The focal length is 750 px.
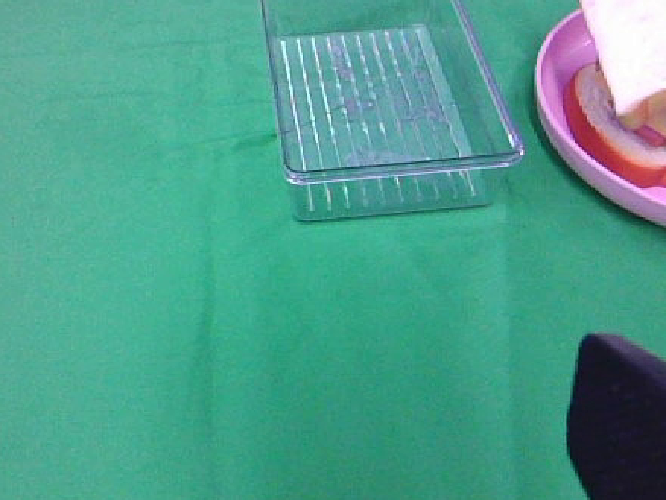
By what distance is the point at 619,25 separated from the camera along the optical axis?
1.404 feet

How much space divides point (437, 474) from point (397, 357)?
0.061m

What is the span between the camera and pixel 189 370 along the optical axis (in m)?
0.390

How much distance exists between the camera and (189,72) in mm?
520

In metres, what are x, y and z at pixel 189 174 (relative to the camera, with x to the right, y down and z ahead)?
(-0.091, -0.048, 0.466)

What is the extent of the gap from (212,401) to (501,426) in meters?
0.142

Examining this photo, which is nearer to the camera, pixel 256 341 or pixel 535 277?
pixel 256 341

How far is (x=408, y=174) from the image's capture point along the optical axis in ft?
1.366

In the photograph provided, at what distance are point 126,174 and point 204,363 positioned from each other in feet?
0.471

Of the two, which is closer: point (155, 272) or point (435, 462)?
point (435, 462)

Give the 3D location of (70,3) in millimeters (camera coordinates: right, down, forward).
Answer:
(-204, -191, 560)

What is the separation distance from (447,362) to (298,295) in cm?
8.6

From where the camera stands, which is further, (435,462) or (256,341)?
(256,341)

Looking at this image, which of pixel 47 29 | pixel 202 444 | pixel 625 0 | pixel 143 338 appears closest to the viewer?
pixel 202 444

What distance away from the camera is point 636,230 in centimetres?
45.4

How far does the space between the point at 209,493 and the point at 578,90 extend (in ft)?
1.087

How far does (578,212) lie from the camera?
46.1 centimetres

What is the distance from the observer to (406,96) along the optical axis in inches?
20.11

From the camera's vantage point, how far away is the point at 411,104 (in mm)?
507

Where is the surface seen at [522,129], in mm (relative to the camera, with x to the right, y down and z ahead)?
(123, -79, 499)

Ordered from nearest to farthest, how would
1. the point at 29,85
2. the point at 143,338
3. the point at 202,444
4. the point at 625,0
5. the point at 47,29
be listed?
the point at 202,444, the point at 143,338, the point at 625,0, the point at 29,85, the point at 47,29

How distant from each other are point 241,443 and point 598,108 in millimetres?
297

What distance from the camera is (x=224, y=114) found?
497 millimetres
